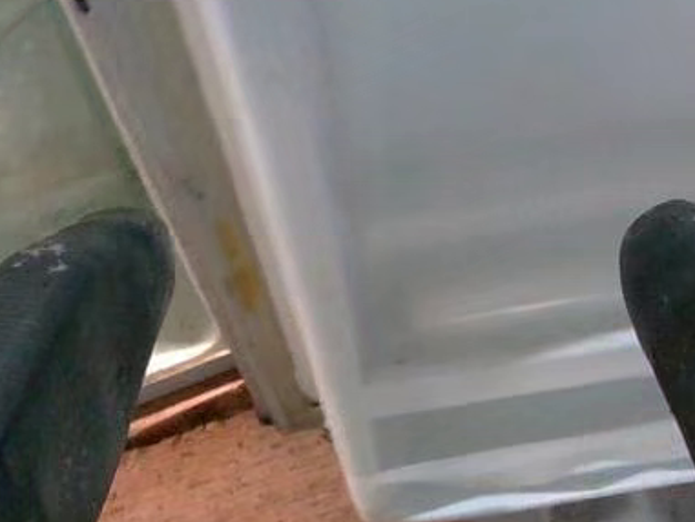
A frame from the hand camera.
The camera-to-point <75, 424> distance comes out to 73 millimetres.
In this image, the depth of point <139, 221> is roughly 94 millimetres.
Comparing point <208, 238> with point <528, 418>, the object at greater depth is point <208, 238>.
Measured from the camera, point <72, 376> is 71 millimetres away.
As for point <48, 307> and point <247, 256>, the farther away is point <247, 256>.
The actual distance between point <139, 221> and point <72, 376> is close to 28 millimetres.
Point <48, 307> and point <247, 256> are 217 millimetres apart.
